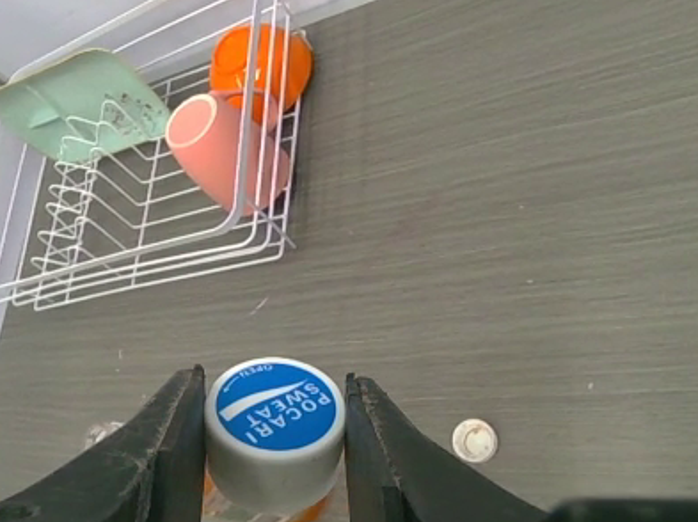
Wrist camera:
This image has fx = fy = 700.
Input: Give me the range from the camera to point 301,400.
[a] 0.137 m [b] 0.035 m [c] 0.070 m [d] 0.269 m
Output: a
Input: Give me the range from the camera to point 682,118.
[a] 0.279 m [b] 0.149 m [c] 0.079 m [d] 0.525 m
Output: d
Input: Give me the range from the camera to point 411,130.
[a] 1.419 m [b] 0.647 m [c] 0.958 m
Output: b
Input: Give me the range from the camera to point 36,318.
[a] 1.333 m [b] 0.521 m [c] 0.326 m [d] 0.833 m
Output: d
